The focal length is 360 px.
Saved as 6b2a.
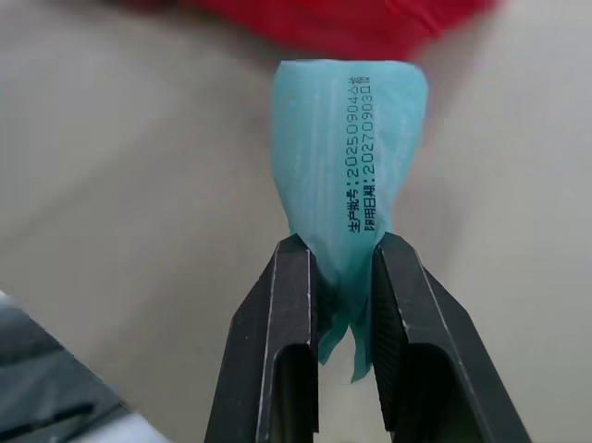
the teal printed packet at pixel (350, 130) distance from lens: 9 centimeters.
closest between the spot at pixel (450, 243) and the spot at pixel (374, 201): The spot at pixel (374, 201).
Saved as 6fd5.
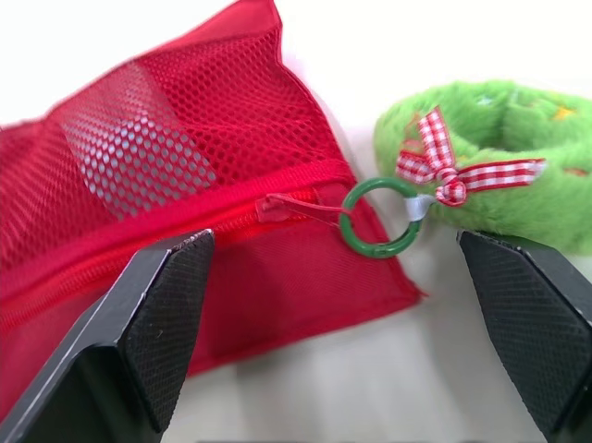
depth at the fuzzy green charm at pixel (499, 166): 9 centimeters.
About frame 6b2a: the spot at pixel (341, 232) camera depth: 8 centimeters.
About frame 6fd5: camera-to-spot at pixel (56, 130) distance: 14 centimeters.
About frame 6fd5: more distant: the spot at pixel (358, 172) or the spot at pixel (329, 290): The spot at pixel (358, 172).
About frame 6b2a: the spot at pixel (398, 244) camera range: 8 centimeters.
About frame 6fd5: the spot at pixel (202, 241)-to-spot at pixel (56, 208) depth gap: 3 centimeters.
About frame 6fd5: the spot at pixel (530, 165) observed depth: 8 centimeters.
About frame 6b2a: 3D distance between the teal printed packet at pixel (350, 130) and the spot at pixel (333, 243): 3 centimeters.
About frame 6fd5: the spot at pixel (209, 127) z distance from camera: 12 centimeters.
